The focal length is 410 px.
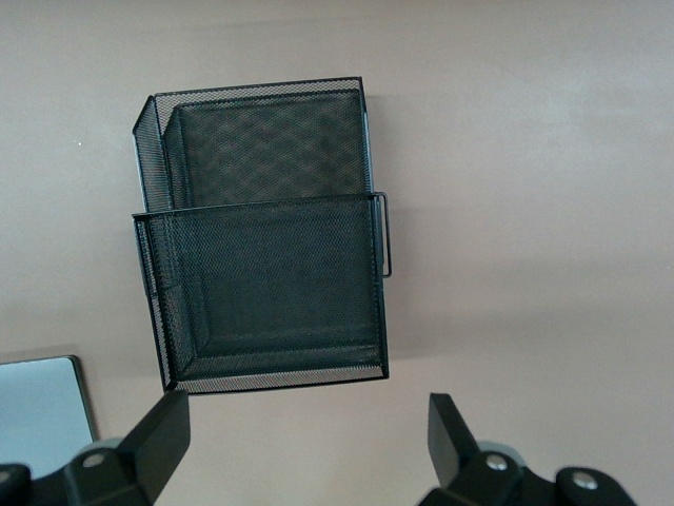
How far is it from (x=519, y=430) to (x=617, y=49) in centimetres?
55.1

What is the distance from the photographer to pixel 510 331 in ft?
1.938

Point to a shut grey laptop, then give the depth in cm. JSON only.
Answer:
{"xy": [36, 412], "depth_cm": 60.2}

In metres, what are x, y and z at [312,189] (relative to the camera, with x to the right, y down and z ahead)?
(-0.037, -0.089, 0.553)

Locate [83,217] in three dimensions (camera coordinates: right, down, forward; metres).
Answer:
(-0.354, -0.051, 0.559)

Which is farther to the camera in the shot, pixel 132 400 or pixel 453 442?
pixel 132 400

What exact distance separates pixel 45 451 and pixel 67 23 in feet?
2.003

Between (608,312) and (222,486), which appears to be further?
(222,486)

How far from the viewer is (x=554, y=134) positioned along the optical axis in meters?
0.544

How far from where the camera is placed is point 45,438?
1.999ft

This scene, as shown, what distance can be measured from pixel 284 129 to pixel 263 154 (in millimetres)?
44

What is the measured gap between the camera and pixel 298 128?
21.20 inches

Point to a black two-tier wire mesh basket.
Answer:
(259, 207)

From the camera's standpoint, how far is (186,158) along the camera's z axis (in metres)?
0.542

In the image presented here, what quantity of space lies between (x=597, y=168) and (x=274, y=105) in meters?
0.445

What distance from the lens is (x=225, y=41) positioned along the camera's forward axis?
0.523 meters

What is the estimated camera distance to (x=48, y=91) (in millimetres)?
531

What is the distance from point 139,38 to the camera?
521 mm

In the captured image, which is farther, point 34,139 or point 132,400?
point 132,400
